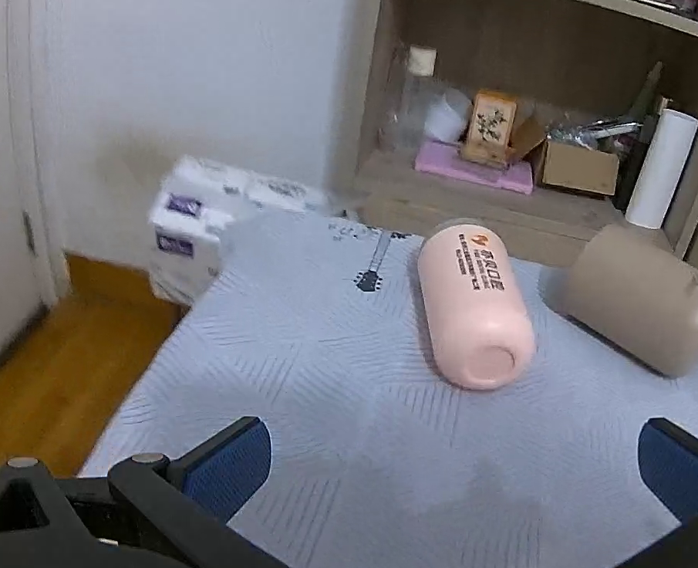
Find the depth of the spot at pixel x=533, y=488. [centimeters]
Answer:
27.5 cm
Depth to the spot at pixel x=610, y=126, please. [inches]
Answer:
33.1 in
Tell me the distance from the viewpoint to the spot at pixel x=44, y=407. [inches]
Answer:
45.4 in
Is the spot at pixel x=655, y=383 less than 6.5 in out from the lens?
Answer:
no
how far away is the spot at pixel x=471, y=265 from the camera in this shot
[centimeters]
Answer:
34.2 cm
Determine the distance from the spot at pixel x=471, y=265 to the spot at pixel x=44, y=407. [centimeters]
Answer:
115.4 cm
